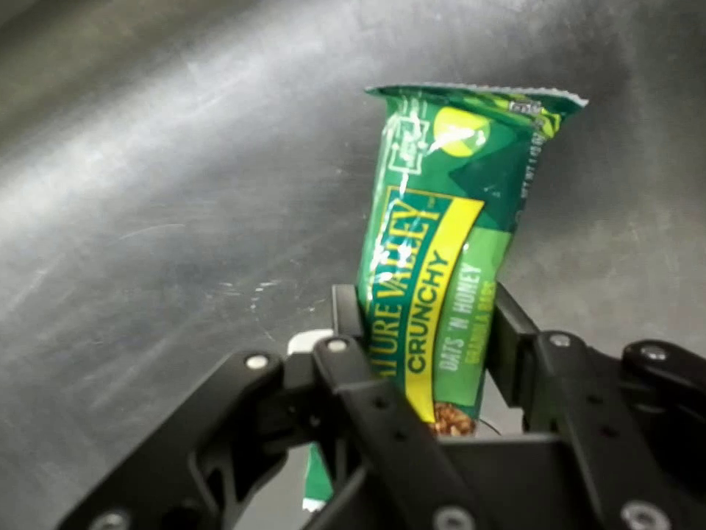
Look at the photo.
[request] Say the depth of pixel [632, 88]. (Unit: meters) A rough figure will do.
[reply] Approximately 0.22 metres
[request] Straight-line distance, pixel [469, 499] to pixel [404, 397], in meters? A rough figure will do.
[reply] Approximately 0.03 metres
[request] Checking: how far is pixel [632, 88] from pixel [472, 400], in meters? A rough figure will do.
[reply] Approximately 0.15 metres
[request] Of the two, pixel [404, 397] and pixel [472, 400], which is closest to the camera?
[reply] Pixel [404, 397]
[request] i need the depth for pixel [473, 77]
(Unit: meters) A rough figure will do.
[reply] Approximately 0.21 metres
[request] does pixel [650, 40] sit closer to the lens than pixel [469, 499] does
(yes/no)
[reply] No
